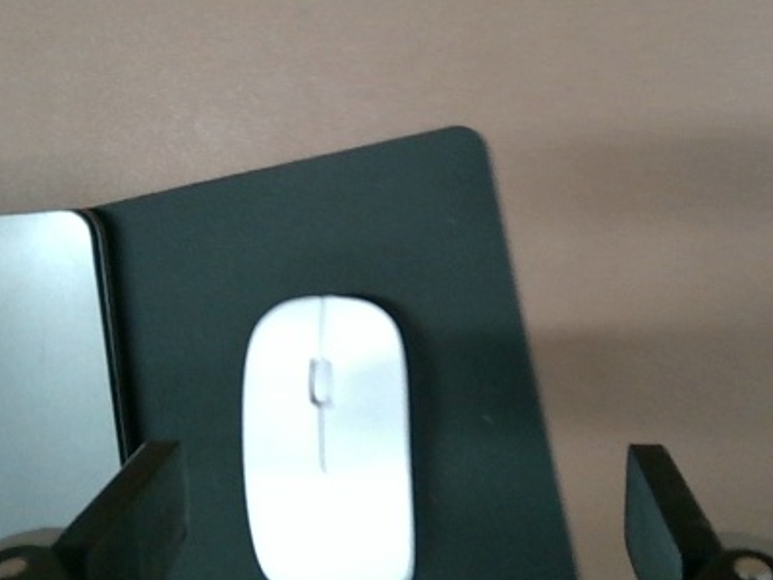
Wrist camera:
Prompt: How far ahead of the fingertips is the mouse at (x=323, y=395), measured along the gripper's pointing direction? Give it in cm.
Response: 9.3

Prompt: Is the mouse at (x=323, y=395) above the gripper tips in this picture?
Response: yes

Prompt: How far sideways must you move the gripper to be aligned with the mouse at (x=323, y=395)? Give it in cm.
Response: left 3.4

